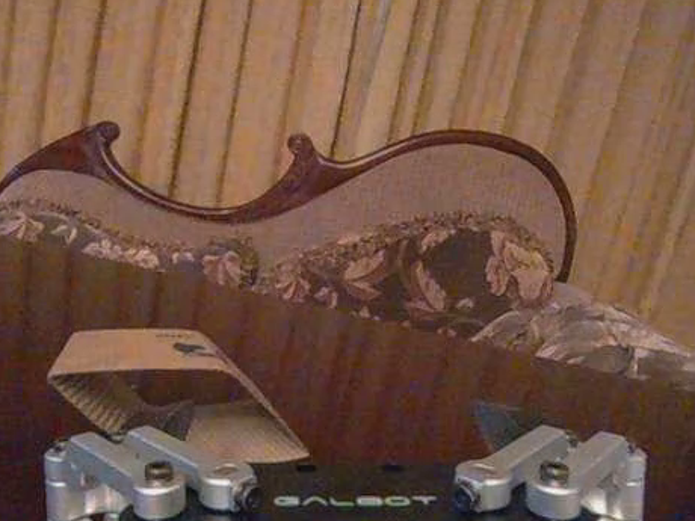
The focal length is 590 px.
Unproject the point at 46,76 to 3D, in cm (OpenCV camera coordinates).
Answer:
(-113.0, -69.3, 214.6)

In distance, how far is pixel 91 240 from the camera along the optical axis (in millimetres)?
1442

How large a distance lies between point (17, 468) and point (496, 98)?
2154mm

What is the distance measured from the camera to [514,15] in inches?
83.26

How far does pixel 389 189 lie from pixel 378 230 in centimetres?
20.9

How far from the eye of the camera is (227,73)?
2137mm

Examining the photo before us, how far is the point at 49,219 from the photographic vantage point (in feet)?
4.722

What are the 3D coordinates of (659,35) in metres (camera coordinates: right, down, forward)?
(1.071, -0.776, 2.121)

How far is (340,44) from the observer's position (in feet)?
6.868

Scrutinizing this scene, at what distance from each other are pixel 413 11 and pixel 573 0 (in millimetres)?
552

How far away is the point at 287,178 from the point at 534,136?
98.8cm

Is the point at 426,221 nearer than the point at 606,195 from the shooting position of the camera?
Yes

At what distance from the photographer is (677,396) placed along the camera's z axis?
514mm

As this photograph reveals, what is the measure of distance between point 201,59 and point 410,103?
77.2 centimetres

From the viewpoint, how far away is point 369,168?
1.683m

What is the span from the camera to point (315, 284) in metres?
1.426

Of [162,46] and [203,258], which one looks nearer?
[203,258]

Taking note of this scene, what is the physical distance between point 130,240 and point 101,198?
0.786ft

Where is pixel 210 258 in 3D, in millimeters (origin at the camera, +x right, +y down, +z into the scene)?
(-348, -3, 1481)

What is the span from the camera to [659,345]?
1117 mm

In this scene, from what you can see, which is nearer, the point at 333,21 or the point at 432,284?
the point at 432,284
